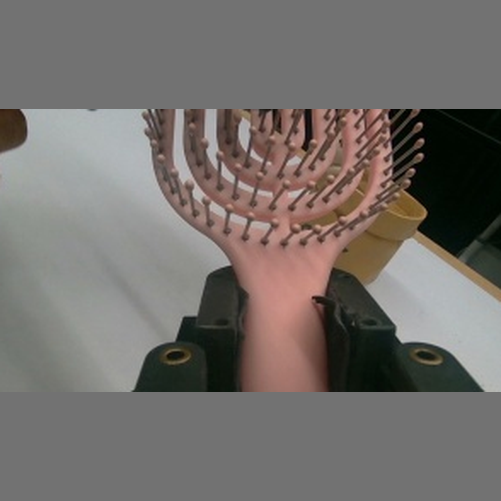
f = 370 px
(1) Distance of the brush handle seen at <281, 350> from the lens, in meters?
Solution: Approximately 0.084 meters.
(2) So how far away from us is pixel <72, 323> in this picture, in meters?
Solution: Approximately 0.173 meters.
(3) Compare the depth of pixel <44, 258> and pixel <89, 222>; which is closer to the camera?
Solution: Pixel <44, 258>.
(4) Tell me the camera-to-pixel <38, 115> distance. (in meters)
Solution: Approximately 0.318 meters.
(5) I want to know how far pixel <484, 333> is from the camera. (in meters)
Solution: Approximately 0.319 meters.
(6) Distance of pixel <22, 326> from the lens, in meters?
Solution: Approximately 0.162 meters.
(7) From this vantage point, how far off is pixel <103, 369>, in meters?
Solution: Approximately 0.160 meters.
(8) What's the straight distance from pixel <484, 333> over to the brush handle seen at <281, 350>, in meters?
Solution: Approximately 0.311 meters.
